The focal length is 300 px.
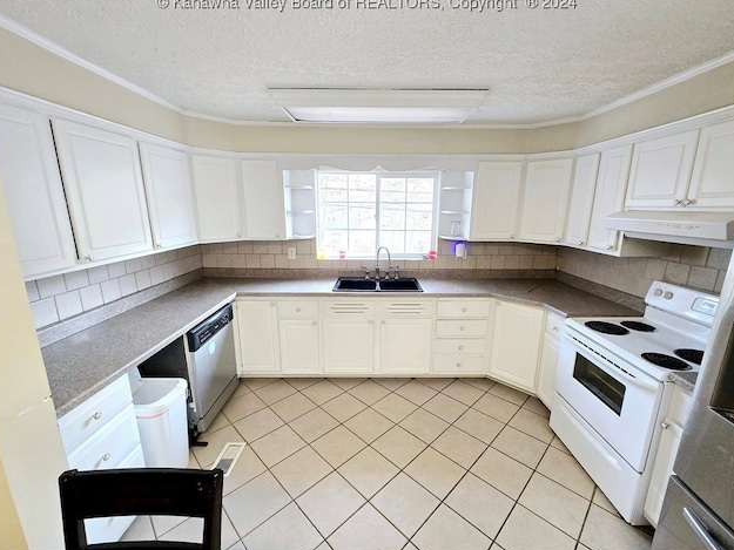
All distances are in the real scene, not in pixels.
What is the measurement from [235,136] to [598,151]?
9.78 ft

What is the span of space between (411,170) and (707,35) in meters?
1.87

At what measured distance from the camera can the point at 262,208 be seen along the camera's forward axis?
9.18 feet

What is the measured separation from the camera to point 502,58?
1.52 meters

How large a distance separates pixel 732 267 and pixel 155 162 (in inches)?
120

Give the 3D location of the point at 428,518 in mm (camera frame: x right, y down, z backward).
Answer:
(329, 1321, -1628)

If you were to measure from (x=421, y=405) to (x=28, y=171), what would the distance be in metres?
2.80

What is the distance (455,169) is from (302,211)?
1.52 m

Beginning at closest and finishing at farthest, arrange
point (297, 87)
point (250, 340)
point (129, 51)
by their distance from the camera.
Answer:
point (129, 51), point (297, 87), point (250, 340)

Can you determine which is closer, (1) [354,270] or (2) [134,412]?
(2) [134,412]

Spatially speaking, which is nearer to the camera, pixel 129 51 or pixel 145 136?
pixel 129 51

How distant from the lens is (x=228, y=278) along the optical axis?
122 inches

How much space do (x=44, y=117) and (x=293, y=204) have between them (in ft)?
5.97

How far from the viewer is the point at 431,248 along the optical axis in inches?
127

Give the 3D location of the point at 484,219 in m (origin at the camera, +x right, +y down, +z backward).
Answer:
(1.11, -0.52, -2.84)

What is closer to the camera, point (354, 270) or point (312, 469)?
point (312, 469)

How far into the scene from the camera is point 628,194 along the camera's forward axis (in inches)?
80.4

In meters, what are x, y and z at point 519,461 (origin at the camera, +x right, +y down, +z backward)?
(1.01, 1.24, -1.99)

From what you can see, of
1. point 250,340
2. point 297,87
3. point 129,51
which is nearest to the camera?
point 129,51

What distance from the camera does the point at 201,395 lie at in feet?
6.98

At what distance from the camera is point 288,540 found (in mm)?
1519

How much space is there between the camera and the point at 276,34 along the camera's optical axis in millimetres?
1329

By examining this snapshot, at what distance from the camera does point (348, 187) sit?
314 cm
